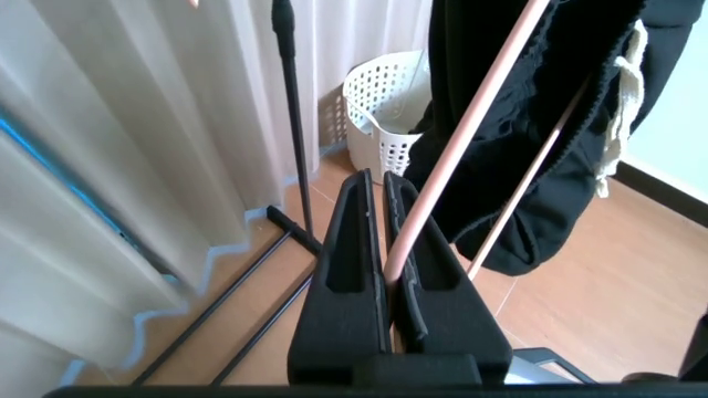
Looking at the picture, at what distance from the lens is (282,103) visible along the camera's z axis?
108.3 centimetres

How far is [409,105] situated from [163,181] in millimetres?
941

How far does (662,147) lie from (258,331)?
1.508 metres

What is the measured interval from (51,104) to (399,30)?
41.33 inches

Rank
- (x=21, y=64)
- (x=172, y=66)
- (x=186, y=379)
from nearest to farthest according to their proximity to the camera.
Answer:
1. (x=21, y=64)
2. (x=172, y=66)
3. (x=186, y=379)

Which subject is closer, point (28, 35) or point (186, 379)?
point (28, 35)

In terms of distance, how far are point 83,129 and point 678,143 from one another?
1709mm

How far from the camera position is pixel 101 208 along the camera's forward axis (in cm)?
78.0

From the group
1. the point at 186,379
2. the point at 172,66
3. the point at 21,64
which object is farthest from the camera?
the point at 186,379

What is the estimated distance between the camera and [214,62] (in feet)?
2.639

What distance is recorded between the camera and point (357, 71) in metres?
1.227

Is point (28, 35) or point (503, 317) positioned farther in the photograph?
point (503, 317)

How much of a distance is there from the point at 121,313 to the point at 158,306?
0.098 metres

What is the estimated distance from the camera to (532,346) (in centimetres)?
106.0

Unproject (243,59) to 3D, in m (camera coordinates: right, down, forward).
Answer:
(-0.243, -0.324, 0.825)

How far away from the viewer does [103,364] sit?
3.398ft

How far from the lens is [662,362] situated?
1067mm

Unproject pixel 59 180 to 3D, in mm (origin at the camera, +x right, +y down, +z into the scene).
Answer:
(-548, -38, 677)

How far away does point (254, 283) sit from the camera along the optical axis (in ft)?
3.913

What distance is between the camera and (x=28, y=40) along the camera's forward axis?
54.6 cm

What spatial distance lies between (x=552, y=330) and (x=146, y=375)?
3.957 feet

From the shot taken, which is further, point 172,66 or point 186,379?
point 186,379

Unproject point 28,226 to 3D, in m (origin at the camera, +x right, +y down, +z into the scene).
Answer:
(-0.615, 0.048, 0.687)
